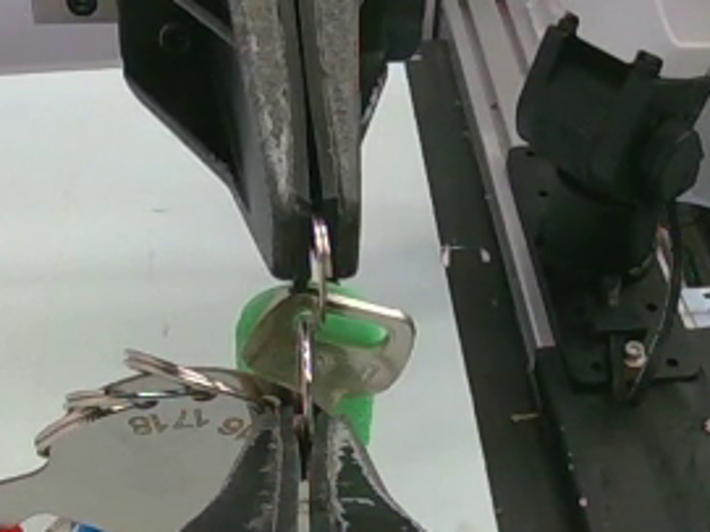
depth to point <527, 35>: 788 millimetres
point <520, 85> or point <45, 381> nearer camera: point <45, 381>
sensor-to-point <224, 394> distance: 154 millimetres
